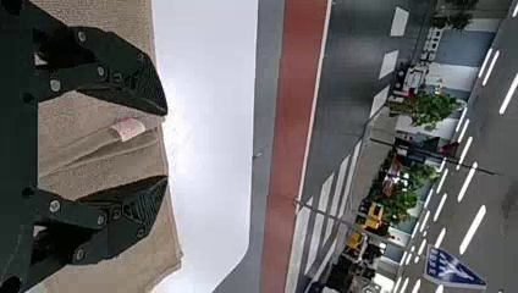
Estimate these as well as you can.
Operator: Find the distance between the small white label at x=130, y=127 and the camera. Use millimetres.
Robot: 287 mm
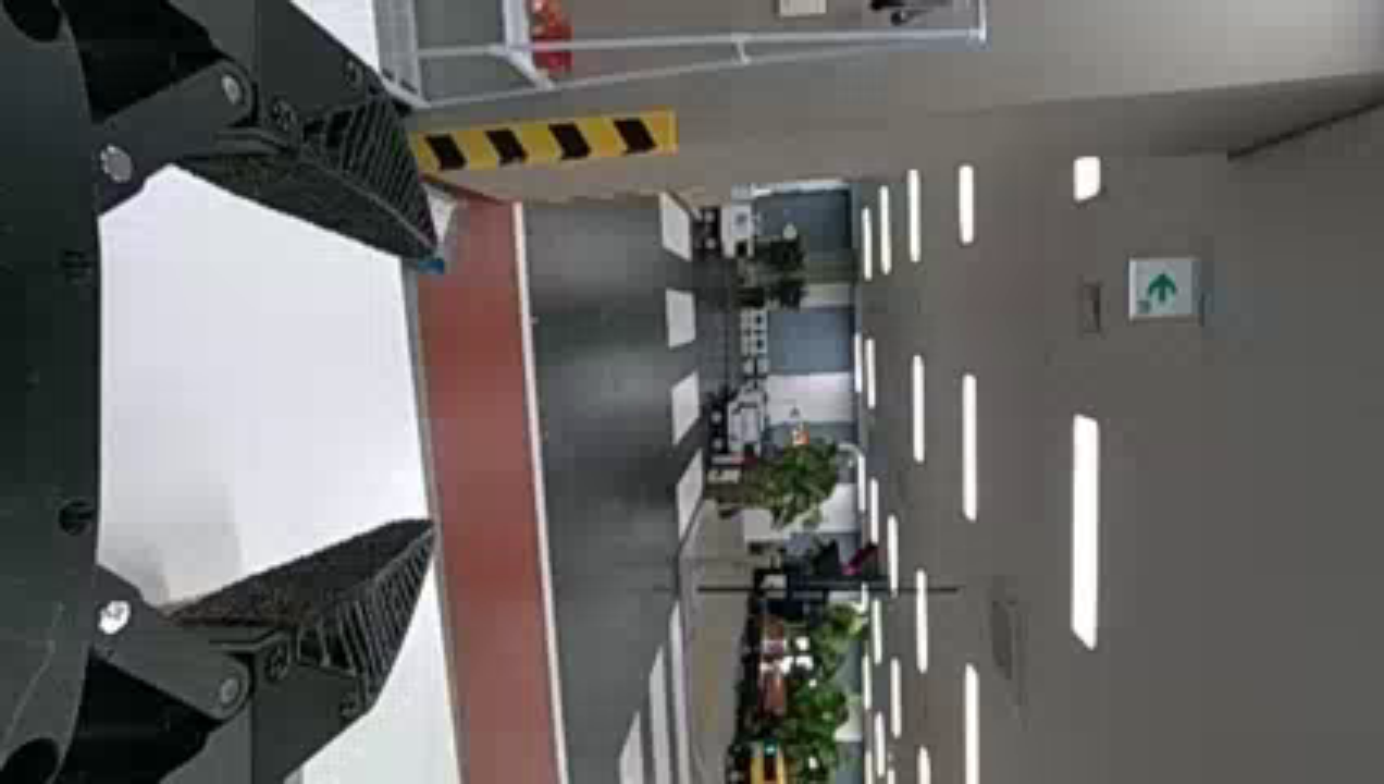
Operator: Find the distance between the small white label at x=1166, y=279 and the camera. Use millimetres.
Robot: 2687 mm
